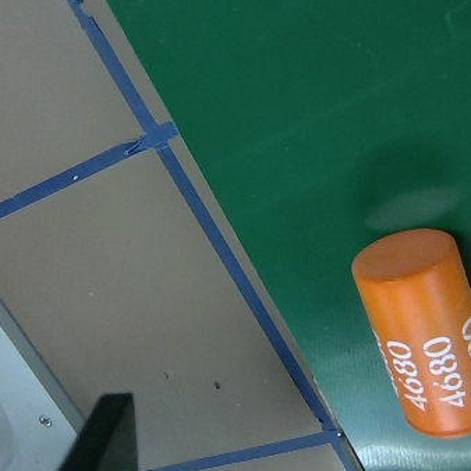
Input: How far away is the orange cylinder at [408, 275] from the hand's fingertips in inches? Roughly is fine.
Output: 4in.
